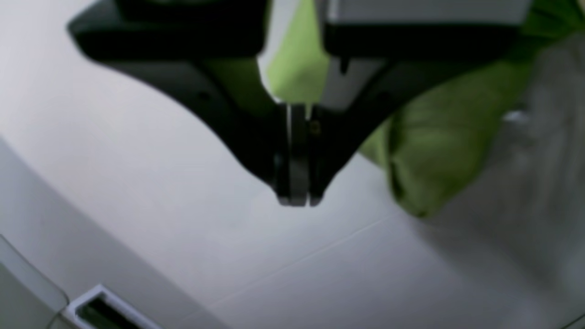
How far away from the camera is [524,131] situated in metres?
0.249

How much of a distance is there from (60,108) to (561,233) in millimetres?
594

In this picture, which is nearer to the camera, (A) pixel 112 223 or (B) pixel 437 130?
(B) pixel 437 130

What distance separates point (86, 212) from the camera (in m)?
0.299

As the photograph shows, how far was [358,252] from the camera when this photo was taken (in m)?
0.322

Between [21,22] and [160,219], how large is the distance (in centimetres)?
23.4

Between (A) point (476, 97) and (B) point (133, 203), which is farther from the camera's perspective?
(B) point (133, 203)

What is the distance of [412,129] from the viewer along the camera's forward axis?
0.685 ft

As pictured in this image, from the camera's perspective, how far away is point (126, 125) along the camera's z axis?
0.253 metres

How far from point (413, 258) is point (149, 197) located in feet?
1.110

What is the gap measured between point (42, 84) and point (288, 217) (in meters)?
0.284

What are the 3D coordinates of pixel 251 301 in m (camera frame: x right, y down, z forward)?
(-0.061, 0.201, 0.363)

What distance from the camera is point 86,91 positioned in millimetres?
238

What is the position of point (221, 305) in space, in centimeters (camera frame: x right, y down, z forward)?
(-10.5, 21.0, 36.8)

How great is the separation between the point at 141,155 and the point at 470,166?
321mm

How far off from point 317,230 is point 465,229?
17.9 cm

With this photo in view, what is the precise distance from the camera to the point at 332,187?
28.0 centimetres

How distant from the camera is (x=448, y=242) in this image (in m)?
0.312

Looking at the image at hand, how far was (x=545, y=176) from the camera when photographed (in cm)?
27.0

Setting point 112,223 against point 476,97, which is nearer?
point 476,97

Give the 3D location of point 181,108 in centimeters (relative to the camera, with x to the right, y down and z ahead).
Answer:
(-11.0, -5.6, 24.3)
